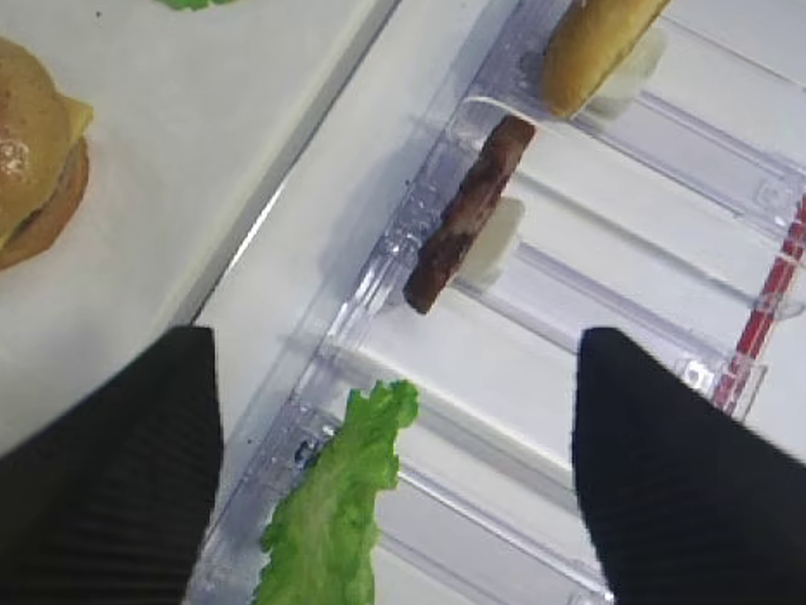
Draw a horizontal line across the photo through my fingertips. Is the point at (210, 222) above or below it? In the photo, the point at (210, 222) is above the fingertips.
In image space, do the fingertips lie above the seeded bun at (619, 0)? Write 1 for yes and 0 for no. 0.
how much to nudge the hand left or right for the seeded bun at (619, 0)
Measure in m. Something like 0.086 metres to the right.
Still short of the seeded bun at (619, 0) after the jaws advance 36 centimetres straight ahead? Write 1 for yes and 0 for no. 0
